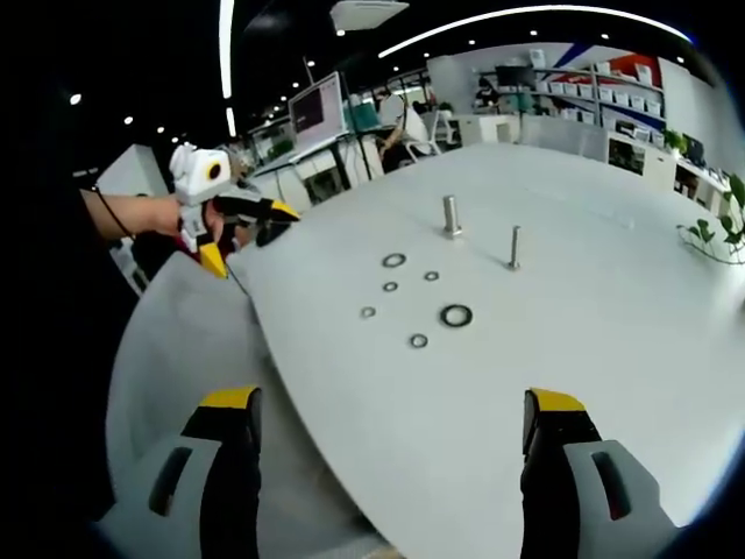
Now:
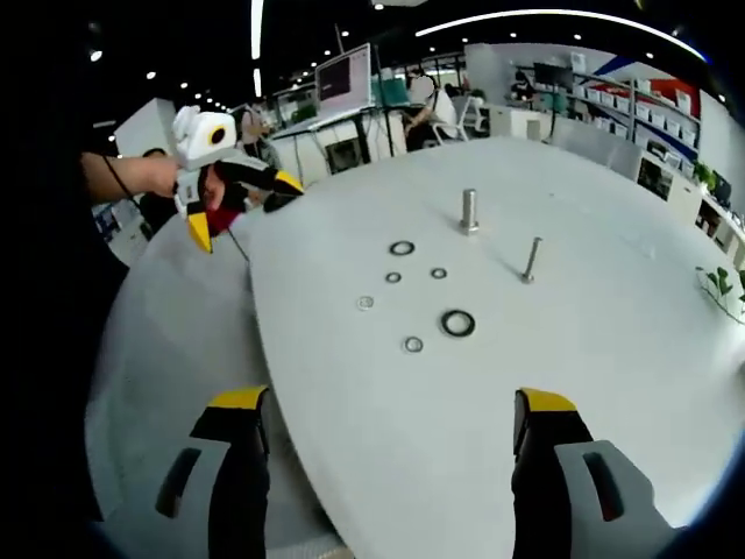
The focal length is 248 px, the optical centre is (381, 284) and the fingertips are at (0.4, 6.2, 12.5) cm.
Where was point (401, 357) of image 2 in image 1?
[407, 354]
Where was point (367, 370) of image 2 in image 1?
[378, 371]
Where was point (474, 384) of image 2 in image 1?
[479, 368]
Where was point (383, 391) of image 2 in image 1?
[396, 387]
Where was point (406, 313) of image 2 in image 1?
[407, 315]
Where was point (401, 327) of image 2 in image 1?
[404, 328]
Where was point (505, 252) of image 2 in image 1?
[489, 247]
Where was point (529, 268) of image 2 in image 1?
[513, 256]
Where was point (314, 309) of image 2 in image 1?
[321, 325]
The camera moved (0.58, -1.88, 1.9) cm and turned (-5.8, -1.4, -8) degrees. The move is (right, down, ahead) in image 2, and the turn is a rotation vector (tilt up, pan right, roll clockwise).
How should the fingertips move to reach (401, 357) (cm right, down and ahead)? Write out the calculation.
In image 1: (407, 354)
Lens distortion: small
With the camera's turn undone = (407, 354) rotated by (5.8, 1.4, 8) degrees = (404, 331)
Parallax in y = 331 - 357 = -26 px
Pixels from centre = 331 - 284 = 47 px
Depth = (focal length * move down - pixels from centre * move ahead) / parallax = (248 * (-1.88) - 47 * 1.9) / (-26) = (-466.24 - 89.3) / (-26) = -555.54 / (-26) = 21.4 cm
Right of the camera: about 1.8 cm
Down from the camera: about 6.5 cm
From the fingertips = (right, down, depth) - fingertips = (1.8, 6.5, 21.4) - (0.4, 6.2, 12.5) = (1.4, 0.3, 8.9) cm
Would the fingertips close on that exact spot? no
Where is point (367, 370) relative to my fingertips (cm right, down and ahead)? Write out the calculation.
In image 1: (378, 371)
Lens distortion: small
With the camera's turn undone = (378, 371) rotated by (5.8, 1.4, 8) degrees = (374, 343)
Parallax in y = 343 - 370 = -27 px
Pixels from centre = 343 - 284 = 59 px
Depth = (focal length * move down - pixels from centre * move ahead) / parallax = (248 * (-1.88) - 59 * 1.9) / (-27) = (-466.24 - 112.1) / (-27) = -578.34 / (-27) = 21.4 cm
Right of the camera: about -1.3 cm
Down from the camera: about 7.8 cm
From the fingertips = (right, down, depth) - fingertips = (-1.3, 7.8, 21.4) - (0.4, 6.2, 12.5) = (-1.7, 1.6, 8.9) cm
Would the fingertips close on that exact spot? no
